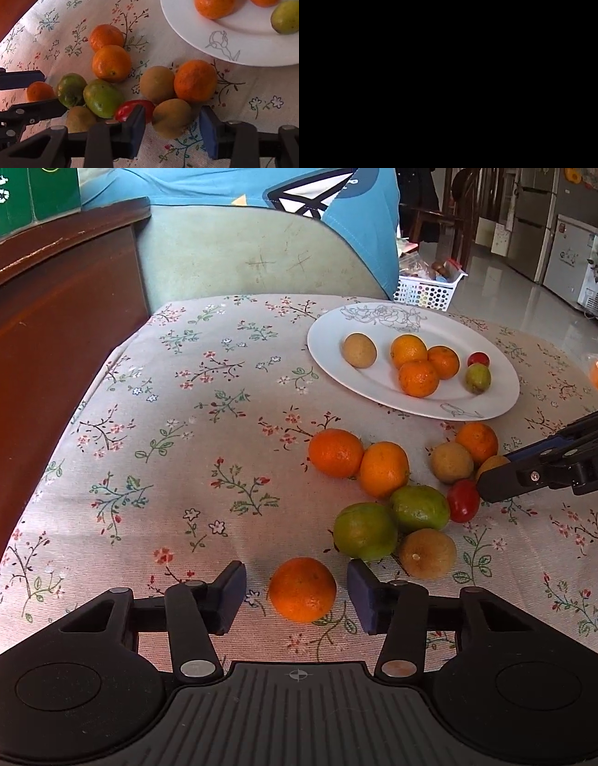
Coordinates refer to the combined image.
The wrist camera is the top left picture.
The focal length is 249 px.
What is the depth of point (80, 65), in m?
0.242
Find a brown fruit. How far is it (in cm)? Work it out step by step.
Pixel: (172, 122)
Edges: (155, 130), (189, 105)
Size in the image = √((189 − 155)² + (130 − 105)²) = 42 px
Physical size ≈ 2.8 cm
Depth = focal length × physical size ÷ size in the image = 249 × 2.8 ÷ 42 = 16.6 cm
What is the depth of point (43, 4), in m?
0.341
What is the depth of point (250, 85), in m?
0.170
